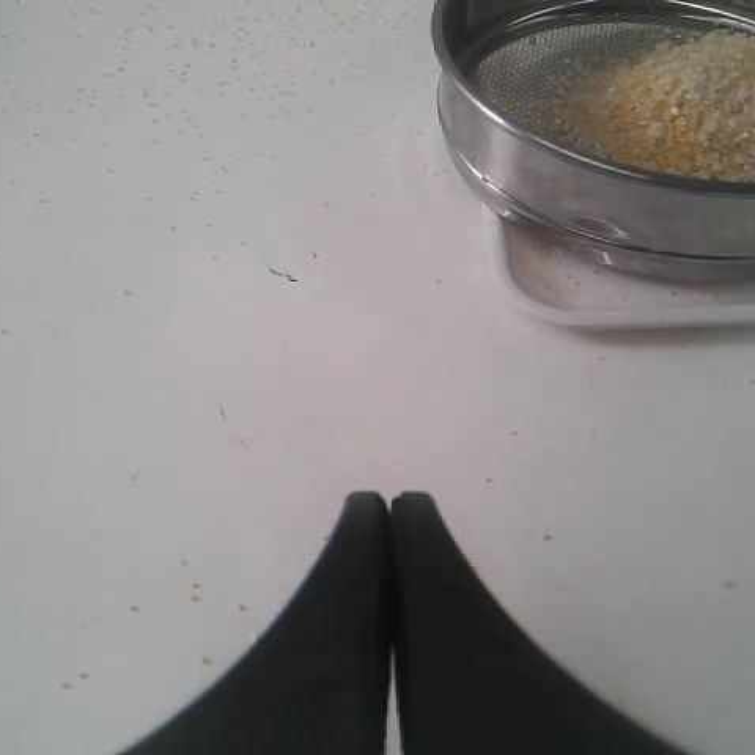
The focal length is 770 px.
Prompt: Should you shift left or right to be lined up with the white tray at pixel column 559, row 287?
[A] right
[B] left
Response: A

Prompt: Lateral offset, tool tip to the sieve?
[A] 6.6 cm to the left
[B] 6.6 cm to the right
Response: B

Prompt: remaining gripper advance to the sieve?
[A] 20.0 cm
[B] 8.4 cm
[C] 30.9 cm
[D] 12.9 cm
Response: C

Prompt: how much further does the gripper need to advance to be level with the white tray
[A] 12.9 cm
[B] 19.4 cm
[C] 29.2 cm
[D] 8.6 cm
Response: B

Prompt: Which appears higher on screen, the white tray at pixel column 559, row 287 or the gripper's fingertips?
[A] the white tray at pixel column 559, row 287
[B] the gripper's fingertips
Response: A

